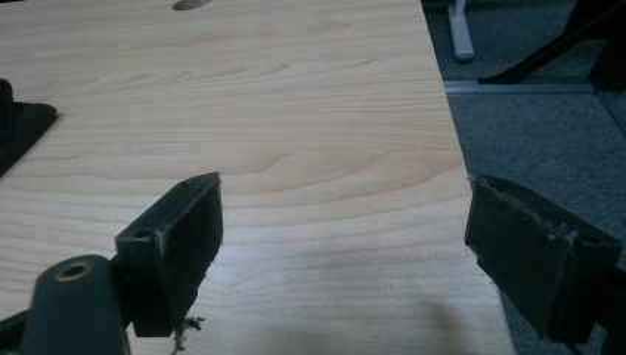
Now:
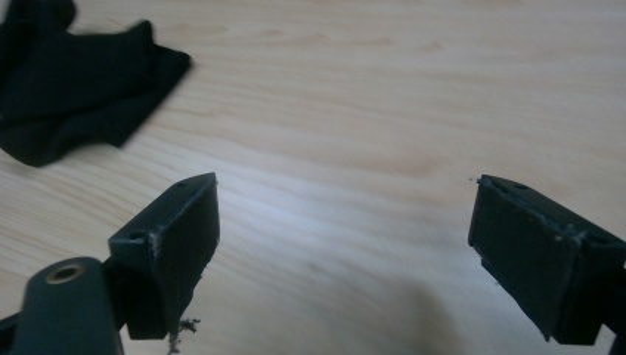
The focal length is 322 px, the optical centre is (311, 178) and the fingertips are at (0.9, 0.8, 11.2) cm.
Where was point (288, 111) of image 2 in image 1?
[151, 140]
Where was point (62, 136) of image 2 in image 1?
out of view
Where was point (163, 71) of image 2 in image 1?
[18, 125]
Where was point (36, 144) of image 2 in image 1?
out of view
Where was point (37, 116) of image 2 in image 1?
out of view
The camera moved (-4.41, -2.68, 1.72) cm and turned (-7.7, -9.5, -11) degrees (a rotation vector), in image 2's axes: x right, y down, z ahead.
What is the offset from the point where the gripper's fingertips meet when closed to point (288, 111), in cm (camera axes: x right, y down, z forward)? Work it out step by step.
In image 1: (151, 140)
Lens distortion: small
Without the rotation = (151, 140) rotated by (7.7, 9.5, 11) degrees = (223, 75)
Disparity in x = 223 - 288 = -65 px
Pixels from centre = 223 - 311 = -88 px
Depth = (focal length * move right - pixels from centre * move ahead) / disparity = (322 * (-4.41) - (-88) * 1.72) / (-65) = (-1420.02 - (-151.36)) / (-65) = -1268.66 / (-65) = 19.5 cm
Right of the camera = (x - centre x) * depth / focal length = (288 - 311) * 19.5 / 322 = -1.4 cm
Down from the camera = (y - centre y) * depth / focal length = (111 - 178) * 19.5 / 322 = -4.1 cm
From the fingertips = (right, down, depth) - fingertips = (-1.4, -4.1, 19.5) - (0.9, 0.8, 11.2) = (-2.3, -4.9, 8.3) cm
Between the fingers? no
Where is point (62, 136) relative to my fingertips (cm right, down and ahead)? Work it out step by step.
In image 1: out of view, so can't triangulate
Depth by eye: about 19.4 cm
Right of the camera: about -15.2 cm
Down from the camera: about -2.5 cm
From the fingertips = (right, down, depth) - fingertips = (-15.2, -2.5, 19.4) - (0.9, 0.8, 11.2) = (-16.1, -3.3, 8.2) cm
Between the fingers? no
